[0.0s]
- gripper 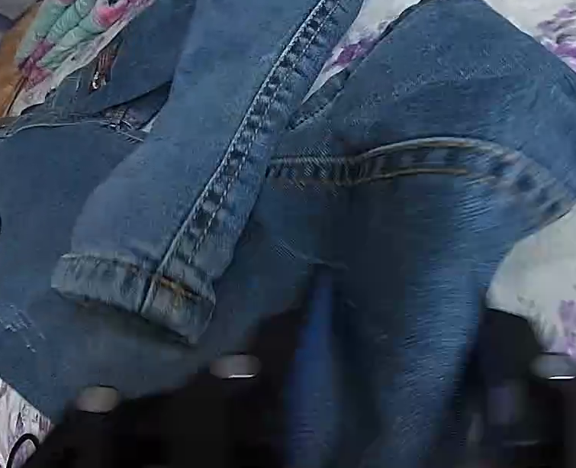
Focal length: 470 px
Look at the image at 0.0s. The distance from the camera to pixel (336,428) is 104 millimeters.
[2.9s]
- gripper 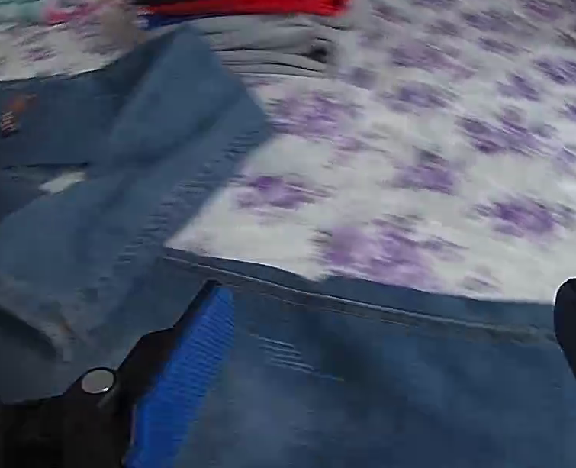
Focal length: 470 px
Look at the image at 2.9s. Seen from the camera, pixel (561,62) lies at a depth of 388 millimeters.
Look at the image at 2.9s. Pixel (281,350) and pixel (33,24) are 614 millimeters apart.
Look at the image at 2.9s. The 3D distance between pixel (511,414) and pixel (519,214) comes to 130 millimeters.
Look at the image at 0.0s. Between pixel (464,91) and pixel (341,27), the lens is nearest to pixel (464,91).
